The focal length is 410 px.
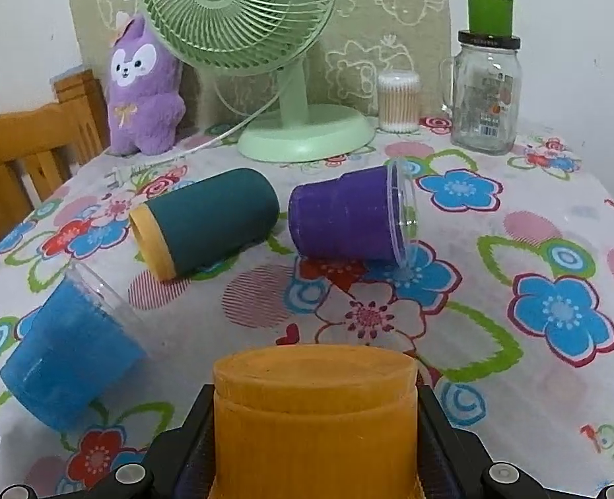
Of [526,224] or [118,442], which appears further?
[526,224]

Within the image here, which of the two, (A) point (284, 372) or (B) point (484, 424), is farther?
(B) point (484, 424)

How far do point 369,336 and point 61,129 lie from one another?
687 mm

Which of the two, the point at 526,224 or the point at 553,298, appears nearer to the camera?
the point at 553,298

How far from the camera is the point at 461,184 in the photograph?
0.38 meters

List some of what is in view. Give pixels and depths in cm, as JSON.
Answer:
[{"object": "flowered tablecloth", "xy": [550, 381], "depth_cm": 19.0}, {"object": "orange cup", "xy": [315, 494], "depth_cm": 7.6}]

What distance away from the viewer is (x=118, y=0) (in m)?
0.53

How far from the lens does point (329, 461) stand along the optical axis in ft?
0.25

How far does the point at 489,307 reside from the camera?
0.24 m

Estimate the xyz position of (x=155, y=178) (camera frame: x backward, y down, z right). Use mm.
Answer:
(-484, -92, -190)

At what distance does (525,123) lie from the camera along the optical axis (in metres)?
0.53

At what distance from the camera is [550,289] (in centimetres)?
25.0

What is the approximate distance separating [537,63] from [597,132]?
0.15 meters

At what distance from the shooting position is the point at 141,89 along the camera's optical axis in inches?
20.39

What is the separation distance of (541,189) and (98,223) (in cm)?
47.2

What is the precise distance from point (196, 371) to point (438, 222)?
0.739ft

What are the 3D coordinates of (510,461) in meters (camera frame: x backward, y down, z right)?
(-0.158, 0.099, 0.098)

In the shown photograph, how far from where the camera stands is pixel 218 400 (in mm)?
92
